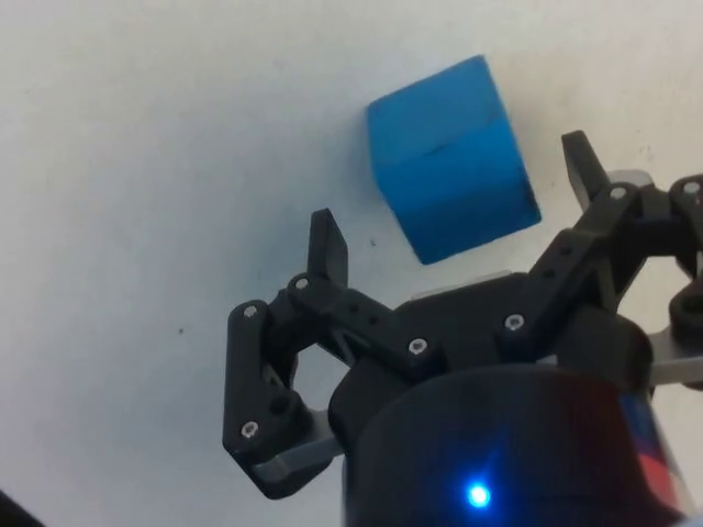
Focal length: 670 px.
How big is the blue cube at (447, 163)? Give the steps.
True span: about 6.8 cm
Endpoints: (415, 82), (479, 243)
Apparent span = sqrt((479 - 415)^2 + (243 - 82)^2) = 173 px
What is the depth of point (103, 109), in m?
0.27
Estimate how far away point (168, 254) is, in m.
0.32
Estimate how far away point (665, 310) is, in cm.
35.3
